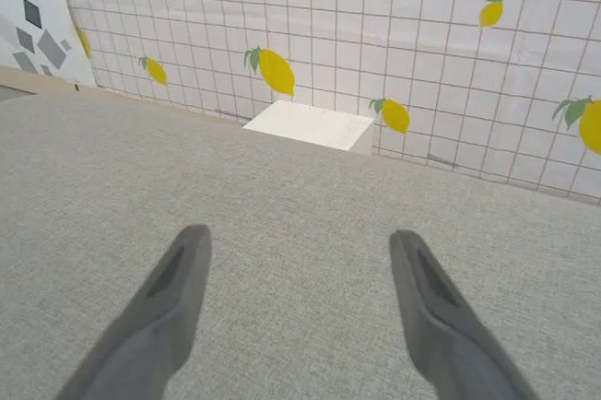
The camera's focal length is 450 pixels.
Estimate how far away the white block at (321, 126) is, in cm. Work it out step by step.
Real span ≈ 21.6 cm
Edges: (258, 114), (375, 137)
Span in pixels = √((375 − 258)² + (137 − 114)²) = 119 px
Distance from the camera = focal length × real span ÷ span in pixels = 450 × 21.6 ÷ 119 = 81.7 cm
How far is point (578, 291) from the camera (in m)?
0.217
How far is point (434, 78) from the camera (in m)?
0.712
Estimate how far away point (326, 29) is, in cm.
75.9
